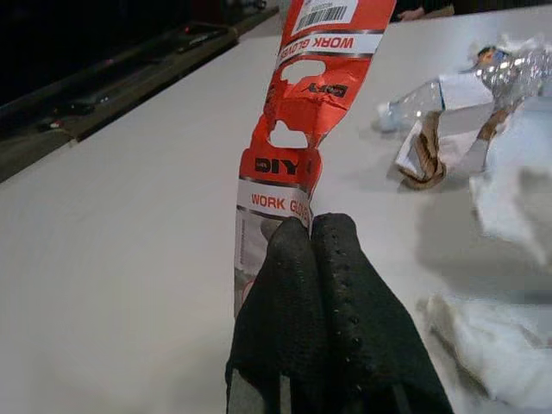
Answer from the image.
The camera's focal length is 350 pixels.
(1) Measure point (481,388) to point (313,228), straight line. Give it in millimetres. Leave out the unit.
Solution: 142
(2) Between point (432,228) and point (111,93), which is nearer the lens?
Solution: point (432,228)
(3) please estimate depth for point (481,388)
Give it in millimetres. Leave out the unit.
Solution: 171
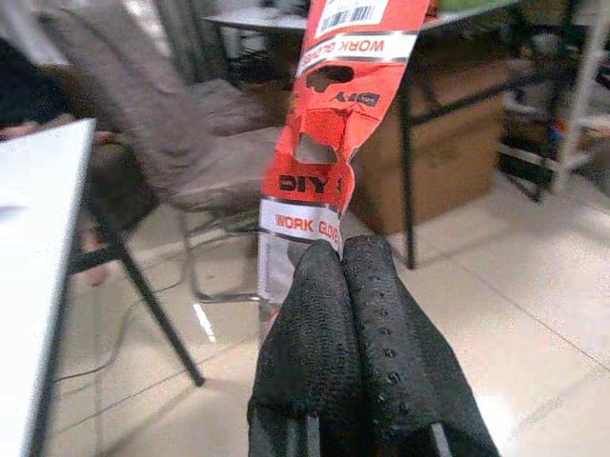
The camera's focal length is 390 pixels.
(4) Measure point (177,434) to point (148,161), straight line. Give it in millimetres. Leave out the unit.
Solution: 633
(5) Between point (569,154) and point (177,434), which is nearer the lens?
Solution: point (177,434)
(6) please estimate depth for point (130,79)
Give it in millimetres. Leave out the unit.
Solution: 909
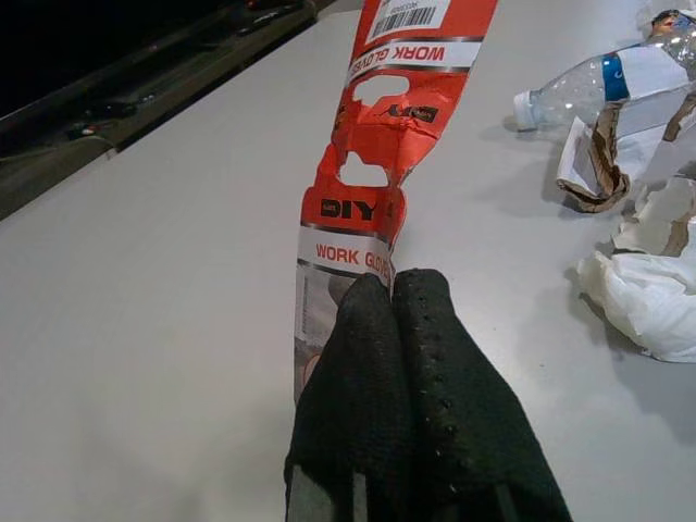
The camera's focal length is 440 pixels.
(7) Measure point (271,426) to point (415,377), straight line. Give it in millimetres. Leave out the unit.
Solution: 164
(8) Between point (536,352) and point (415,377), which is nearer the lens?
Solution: point (415,377)
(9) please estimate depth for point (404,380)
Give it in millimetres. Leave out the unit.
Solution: 65
